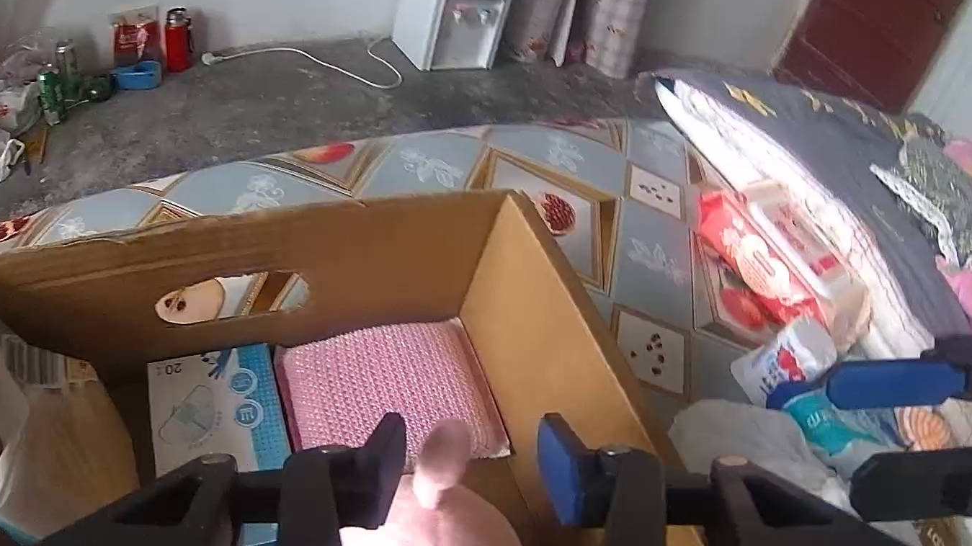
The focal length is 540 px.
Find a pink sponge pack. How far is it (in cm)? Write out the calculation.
Pixel: (388, 378)
Opposite edges: (285, 406), (490, 388)
Apparent size = sqrt((490 - 285)^2 + (406 - 388)^2) = 206 px
True size ≈ 11.0 cm
Depth = focal length * true size / apparent size = 540 * 11.0 / 206 = 28.8 cm
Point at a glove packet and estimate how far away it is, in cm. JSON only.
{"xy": [215, 407], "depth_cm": 24.9}
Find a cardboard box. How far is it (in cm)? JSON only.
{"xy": [539, 306], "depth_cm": 24.7}
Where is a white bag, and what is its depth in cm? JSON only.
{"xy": [49, 428], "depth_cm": 16.9}
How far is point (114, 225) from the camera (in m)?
0.349
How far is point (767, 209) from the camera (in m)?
0.464
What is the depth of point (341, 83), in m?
1.458
